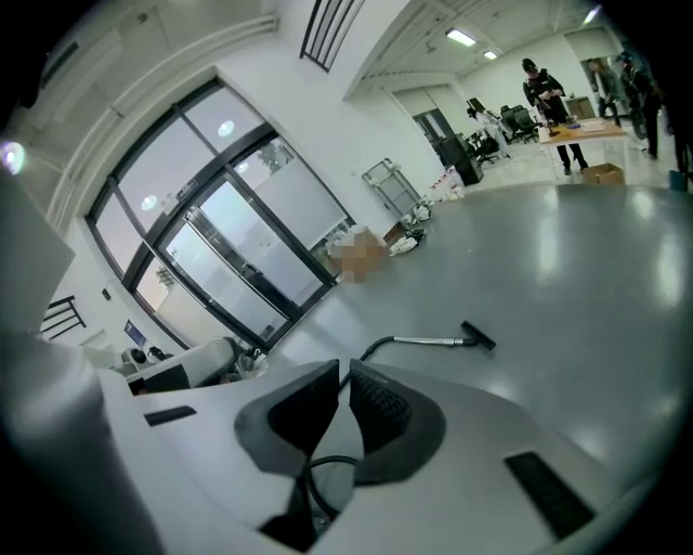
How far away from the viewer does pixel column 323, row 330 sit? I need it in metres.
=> Approximately 1.826 m.
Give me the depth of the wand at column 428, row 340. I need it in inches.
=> Approximately 35.7 in.
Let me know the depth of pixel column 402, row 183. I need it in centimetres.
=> Approximately 228.7 cm.
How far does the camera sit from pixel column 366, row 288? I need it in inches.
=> Approximately 75.2 in.
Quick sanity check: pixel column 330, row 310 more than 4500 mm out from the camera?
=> No.
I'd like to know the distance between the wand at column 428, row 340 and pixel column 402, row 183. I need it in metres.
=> Approximately 2.380 m.
